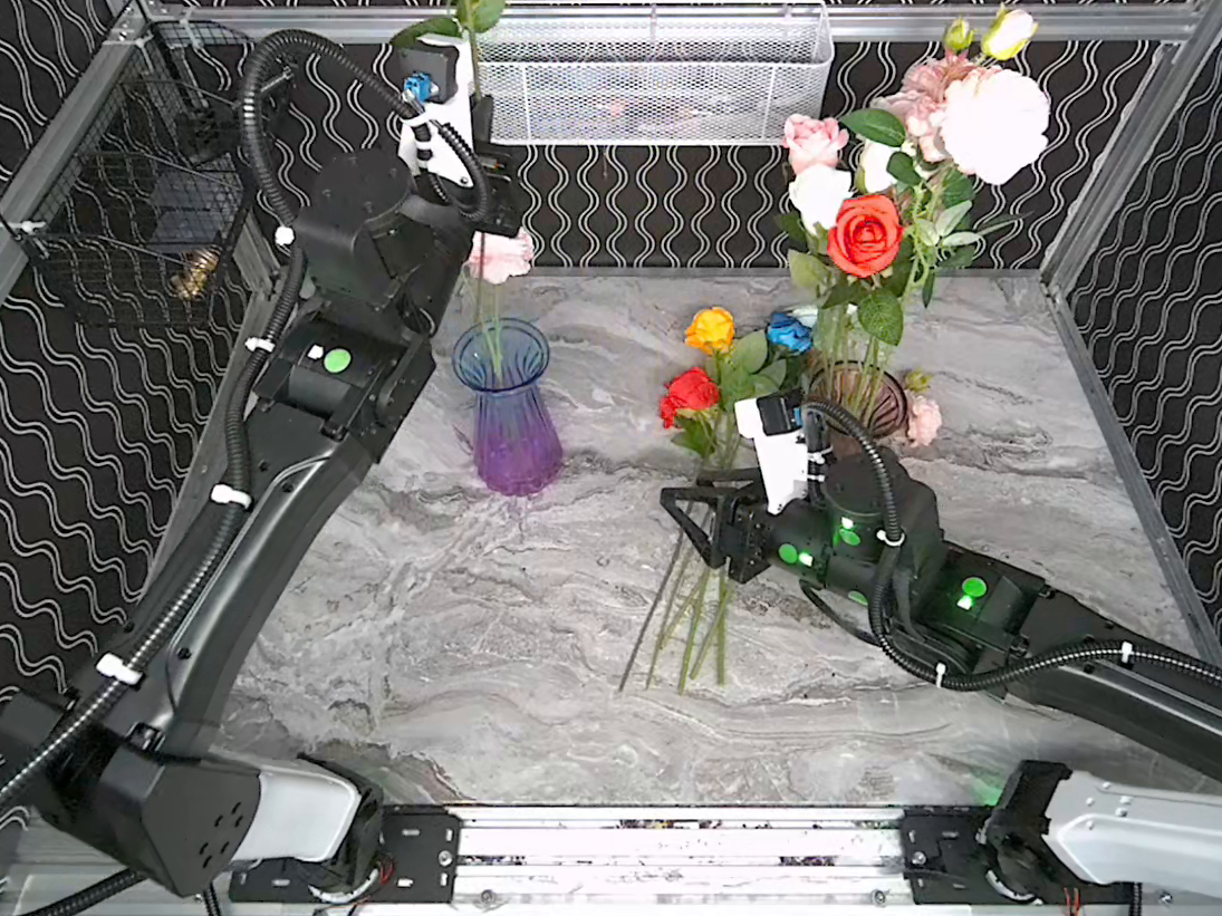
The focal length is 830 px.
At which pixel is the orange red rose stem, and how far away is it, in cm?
(866, 233), 63.6 cm
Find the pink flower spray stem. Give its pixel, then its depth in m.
(882, 201), 0.635 m
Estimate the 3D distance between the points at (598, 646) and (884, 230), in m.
0.52
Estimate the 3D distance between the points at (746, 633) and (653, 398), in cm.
31.8
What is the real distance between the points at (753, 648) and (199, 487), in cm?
70.7
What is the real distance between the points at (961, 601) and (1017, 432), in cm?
57.6
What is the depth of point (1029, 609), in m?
0.54
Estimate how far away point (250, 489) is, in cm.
44.7
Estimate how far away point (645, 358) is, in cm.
112.8
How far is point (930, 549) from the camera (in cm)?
53.8
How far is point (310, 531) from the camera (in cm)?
47.5
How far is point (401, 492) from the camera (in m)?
0.99
